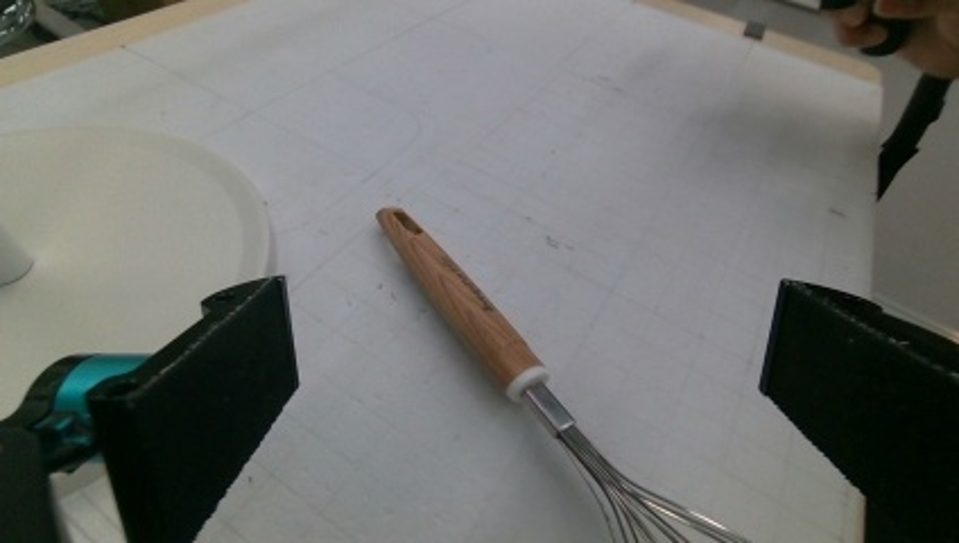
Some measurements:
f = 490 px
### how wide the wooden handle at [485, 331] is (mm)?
~19 millimeters

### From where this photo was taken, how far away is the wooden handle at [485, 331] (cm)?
~19.8 centimeters

